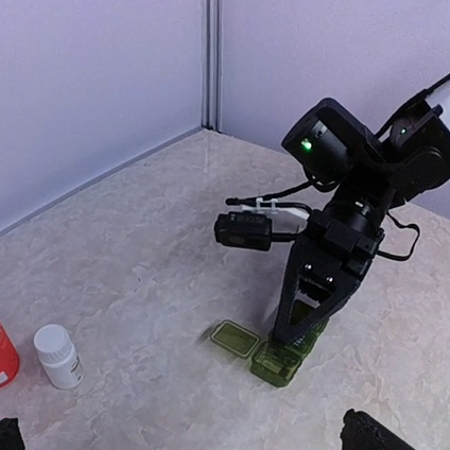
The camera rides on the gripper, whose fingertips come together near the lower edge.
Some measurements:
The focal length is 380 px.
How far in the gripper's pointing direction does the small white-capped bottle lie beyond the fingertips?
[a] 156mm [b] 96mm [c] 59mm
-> [a] 156mm
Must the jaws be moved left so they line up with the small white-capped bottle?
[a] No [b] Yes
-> [b] Yes
